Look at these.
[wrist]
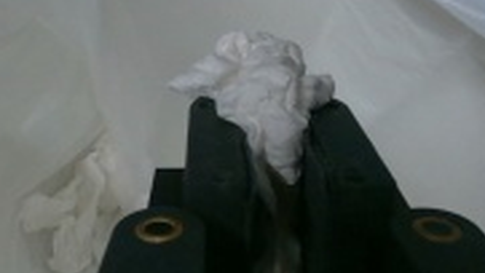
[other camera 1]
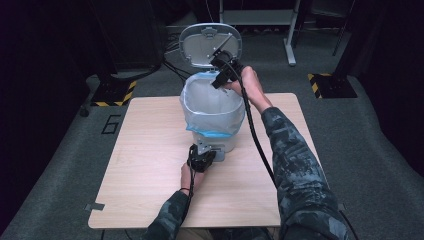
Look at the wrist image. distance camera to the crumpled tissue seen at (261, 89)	10 centimetres
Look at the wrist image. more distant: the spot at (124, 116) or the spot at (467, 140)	the spot at (124, 116)
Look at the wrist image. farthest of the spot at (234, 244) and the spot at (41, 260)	the spot at (41, 260)
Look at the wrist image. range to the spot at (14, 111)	24 centimetres
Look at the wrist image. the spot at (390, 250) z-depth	7 centimetres
